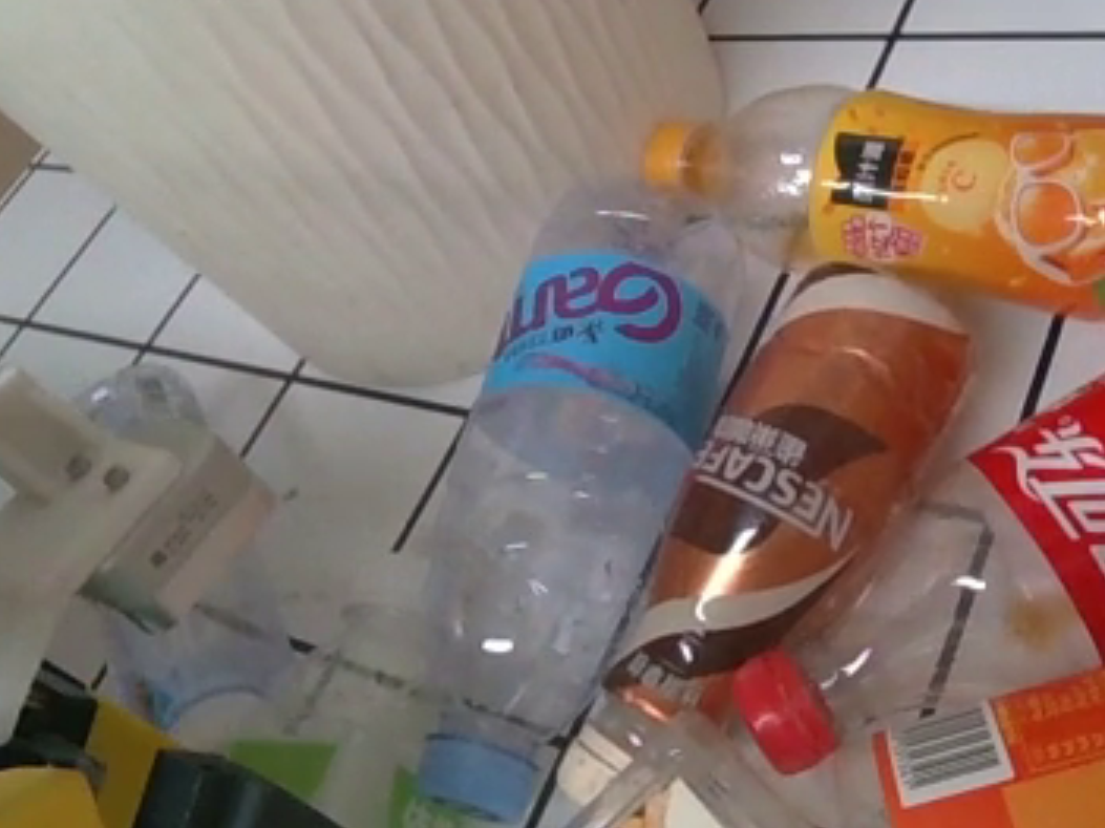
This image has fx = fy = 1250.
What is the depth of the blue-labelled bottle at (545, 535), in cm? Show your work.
True size: about 19.8 cm
Edges: (447, 800), (672, 195)
Size in pixels = sqrt((672 - 447)^2 + (800 - 195)^2) = 645 px
Depth = focal length * true size / size in pixels = 1250 * 19.8 / 645 = 38.4 cm
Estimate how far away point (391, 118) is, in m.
0.373
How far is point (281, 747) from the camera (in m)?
0.336
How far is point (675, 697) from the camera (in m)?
0.325
